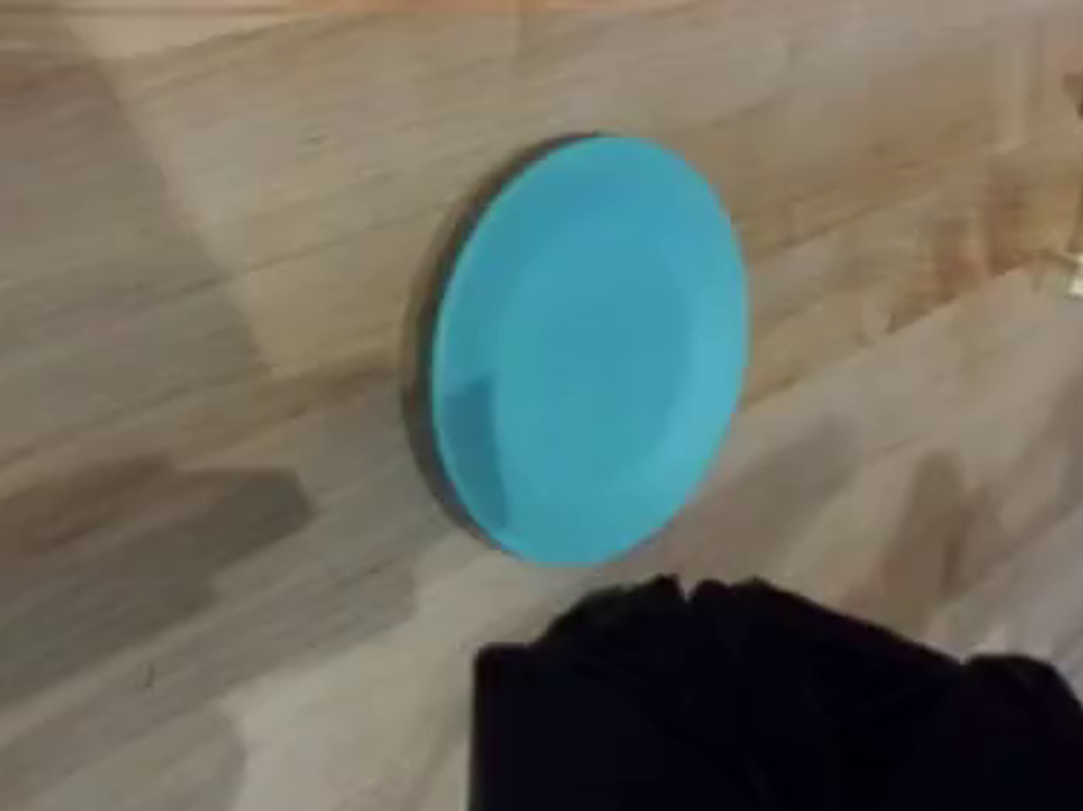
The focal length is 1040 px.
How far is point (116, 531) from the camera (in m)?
0.222
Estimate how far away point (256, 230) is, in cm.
22.4
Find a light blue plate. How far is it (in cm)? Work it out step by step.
Position in the image: (591, 313)
Edges: (587, 138), (587, 563)
Span in pixels = 563 − 138 = 425 px
Actual span ≈ 11.3 cm
Depth = focal length × actual span / span in pixels = 1040 × 11.3 / 425 = 27.7 cm
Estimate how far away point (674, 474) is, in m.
0.311
